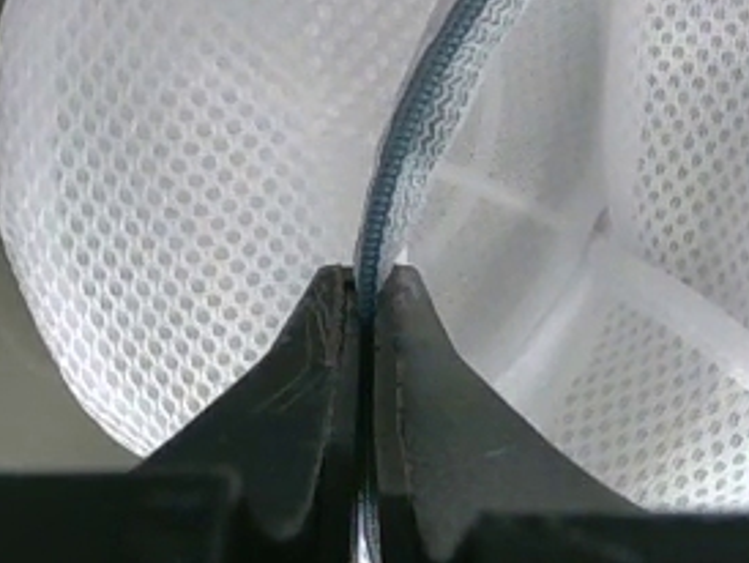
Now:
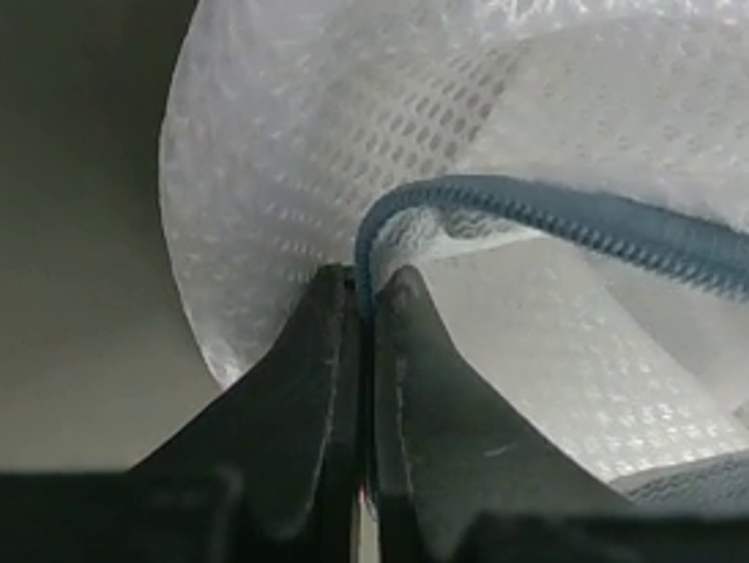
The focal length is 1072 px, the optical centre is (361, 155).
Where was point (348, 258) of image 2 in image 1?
moved
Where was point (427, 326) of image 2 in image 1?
on the gripper
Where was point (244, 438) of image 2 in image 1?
on the gripper
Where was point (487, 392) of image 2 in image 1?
on the gripper
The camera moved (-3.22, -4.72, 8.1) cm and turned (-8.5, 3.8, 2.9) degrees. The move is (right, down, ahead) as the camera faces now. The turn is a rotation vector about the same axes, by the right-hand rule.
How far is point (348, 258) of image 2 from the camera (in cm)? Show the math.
In image 1: it moved, so can't triangulate
Depth by eye ≈ 13.1 cm
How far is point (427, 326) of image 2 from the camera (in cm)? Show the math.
In image 1: it moves with the camera, so can't triangulate
Depth by eye ≈ 11.7 cm
